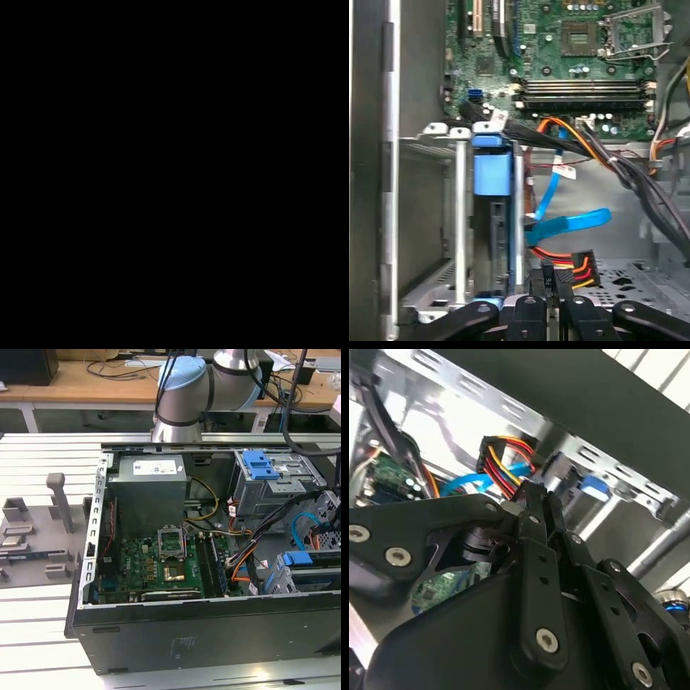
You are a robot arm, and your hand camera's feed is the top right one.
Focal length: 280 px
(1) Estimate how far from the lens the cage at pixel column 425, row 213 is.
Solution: Somewhere near 11.2 inches.
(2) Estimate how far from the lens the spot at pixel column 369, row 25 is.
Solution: Somewhere near 7.0 inches.
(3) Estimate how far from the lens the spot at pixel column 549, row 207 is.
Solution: Somewhere near 13.3 inches.
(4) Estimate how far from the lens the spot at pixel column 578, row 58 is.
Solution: Somewhere near 12.8 inches.
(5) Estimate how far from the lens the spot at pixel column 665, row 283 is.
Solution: Somewhere near 10.8 inches.
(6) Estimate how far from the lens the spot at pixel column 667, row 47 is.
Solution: Somewhere near 11.7 inches.
